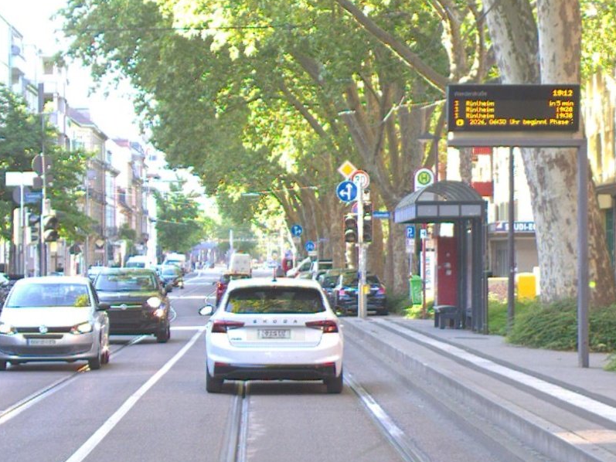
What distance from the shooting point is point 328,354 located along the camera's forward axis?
3186 centimetres

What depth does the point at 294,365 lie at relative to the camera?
31.8 m

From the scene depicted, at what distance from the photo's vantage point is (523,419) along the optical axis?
22.9 m

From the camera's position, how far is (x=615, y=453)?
1719cm

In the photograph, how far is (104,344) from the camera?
41160 millimetres

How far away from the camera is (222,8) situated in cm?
7178

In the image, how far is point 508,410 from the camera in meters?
24.4

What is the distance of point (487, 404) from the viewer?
26.6 metres
